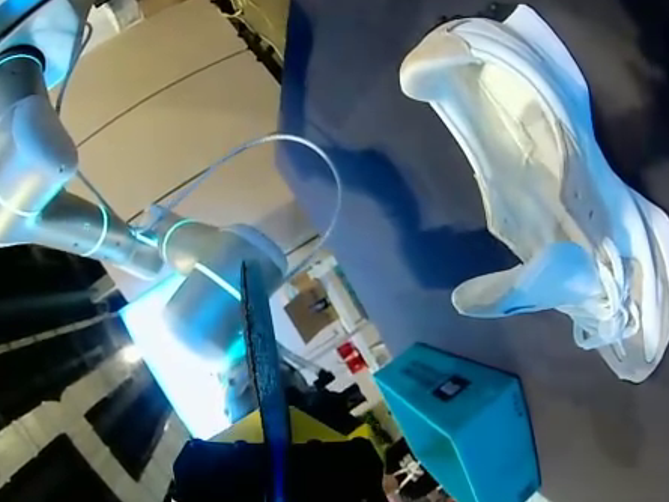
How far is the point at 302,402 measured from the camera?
0.22 meters

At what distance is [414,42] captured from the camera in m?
0.27

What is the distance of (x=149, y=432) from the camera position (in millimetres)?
4505

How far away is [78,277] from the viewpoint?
14.817 feet

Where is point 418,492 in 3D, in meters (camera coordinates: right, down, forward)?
(0.639, 1.543, 1.608)

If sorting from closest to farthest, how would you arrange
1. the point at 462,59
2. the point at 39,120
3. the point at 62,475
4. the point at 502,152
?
the point at 462,59 → the point at 502,152 → the point at 39,120 → the point at 62,475

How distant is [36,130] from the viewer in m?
0.23

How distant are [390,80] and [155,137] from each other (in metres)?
2.16

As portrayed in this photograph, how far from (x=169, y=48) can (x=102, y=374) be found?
16.900 ft

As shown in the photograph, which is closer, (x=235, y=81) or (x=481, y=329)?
(x=481, y=329)

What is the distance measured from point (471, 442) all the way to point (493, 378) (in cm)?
11.3

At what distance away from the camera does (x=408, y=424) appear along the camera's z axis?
720 millimetres

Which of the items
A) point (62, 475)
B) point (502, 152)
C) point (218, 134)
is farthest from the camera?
point (62, 475)

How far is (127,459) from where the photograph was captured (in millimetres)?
3663

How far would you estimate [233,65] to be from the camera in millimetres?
2119

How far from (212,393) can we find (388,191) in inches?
62.14

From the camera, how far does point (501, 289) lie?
0.422 ft

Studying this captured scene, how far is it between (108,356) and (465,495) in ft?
19.62

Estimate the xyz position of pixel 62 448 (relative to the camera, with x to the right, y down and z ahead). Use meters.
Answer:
(-3.746, 2.741, 2.560)

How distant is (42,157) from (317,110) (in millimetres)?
445

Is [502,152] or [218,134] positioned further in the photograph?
[218,134]

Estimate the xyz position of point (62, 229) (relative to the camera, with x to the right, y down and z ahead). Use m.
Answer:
(-0.406, -0.048, 0.352)

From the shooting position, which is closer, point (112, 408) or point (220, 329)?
point (220, 329)
